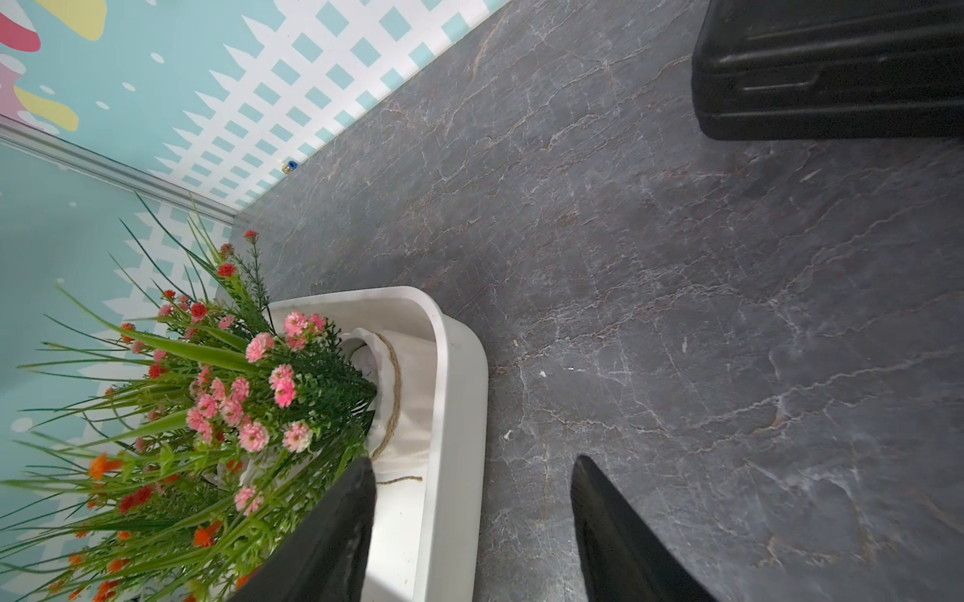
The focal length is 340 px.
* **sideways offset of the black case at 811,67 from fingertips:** 5.3 inches to the right
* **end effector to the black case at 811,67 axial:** 3.8 inches
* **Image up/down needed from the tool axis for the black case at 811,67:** up
